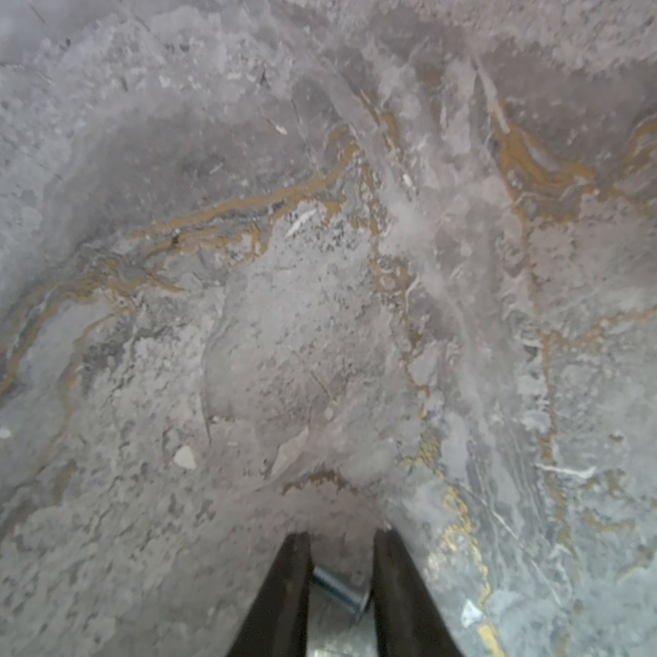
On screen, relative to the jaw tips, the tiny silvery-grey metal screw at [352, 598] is lower.
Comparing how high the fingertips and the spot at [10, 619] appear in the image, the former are higher.
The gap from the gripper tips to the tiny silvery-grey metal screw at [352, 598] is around 0.5 inches.
